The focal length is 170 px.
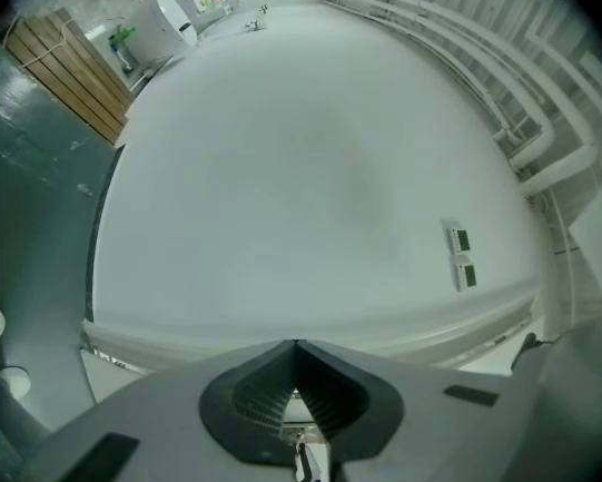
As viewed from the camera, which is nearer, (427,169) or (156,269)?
(156,269)

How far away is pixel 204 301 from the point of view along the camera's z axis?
0.43 meters

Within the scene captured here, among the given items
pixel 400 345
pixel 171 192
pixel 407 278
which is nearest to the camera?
pixel 400 345

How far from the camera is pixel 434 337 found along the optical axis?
36.8 cm

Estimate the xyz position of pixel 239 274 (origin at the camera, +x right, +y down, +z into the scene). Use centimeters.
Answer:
(-17.3, 9.3, 44.8)

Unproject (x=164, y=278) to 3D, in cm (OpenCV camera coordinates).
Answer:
(-45.0, 11.6, 44.6)

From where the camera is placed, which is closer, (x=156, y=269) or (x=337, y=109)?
(x=156, y=269)

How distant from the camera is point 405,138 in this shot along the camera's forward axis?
1.908ft

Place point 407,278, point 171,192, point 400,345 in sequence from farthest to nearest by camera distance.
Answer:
1. point 171,192
2. point 407,278
3. point 400,345

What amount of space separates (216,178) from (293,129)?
338 mm

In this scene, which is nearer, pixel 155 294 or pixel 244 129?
pixel 155 294

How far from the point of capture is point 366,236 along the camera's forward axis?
47.2 cm

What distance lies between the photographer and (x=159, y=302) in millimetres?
425

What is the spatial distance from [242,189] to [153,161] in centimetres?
52.9

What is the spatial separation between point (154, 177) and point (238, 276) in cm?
59.9

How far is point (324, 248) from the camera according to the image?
0.46 meters

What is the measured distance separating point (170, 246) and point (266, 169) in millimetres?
413

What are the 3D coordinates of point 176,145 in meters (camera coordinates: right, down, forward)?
(-0.549, -0.445, 0.600)

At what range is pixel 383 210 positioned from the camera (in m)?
0.49

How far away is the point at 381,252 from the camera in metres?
0.46

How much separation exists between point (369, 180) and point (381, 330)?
45.5cm

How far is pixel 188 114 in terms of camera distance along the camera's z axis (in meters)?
0.66

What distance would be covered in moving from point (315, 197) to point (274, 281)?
0.904 feet
